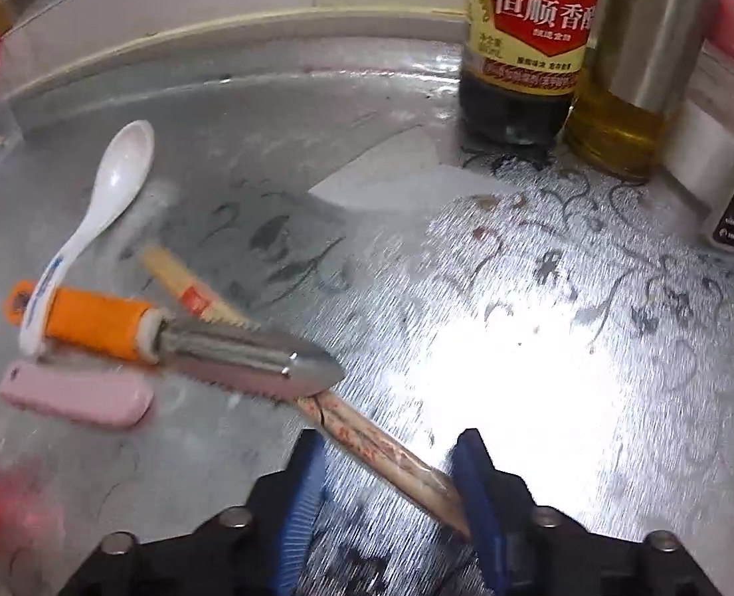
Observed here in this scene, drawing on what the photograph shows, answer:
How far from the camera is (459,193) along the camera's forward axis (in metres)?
0.188

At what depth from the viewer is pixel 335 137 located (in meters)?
0.218

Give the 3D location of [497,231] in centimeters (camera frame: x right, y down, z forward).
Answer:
(5.8, -3.0, 17.5)

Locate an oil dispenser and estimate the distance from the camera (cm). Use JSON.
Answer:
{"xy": [643, 50], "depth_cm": 14.2}

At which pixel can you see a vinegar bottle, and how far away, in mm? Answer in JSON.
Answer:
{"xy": [531, 10], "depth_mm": 139}

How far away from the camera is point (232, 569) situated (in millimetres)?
60

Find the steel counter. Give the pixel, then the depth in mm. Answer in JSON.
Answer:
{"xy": [610, 397], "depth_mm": 130}

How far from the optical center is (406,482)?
12.1 cm

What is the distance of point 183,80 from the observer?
27.3cm

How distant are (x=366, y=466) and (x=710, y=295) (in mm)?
183

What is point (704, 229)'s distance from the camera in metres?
0.169

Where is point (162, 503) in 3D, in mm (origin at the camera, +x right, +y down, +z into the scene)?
(-74, 71, 119)

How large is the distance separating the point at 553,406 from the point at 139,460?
0.155 metres

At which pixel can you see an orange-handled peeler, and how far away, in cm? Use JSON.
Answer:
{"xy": [177, 336], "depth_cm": 14.3}

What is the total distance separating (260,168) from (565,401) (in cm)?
18.5

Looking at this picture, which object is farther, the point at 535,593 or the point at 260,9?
the point at 260,9

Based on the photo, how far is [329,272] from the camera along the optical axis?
16.7 cm

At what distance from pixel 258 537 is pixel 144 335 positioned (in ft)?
0.327

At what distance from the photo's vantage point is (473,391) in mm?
136

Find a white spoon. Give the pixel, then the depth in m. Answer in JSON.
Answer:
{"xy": [112, 197], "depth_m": 0.193}

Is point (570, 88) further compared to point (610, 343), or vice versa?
point (570, 88)
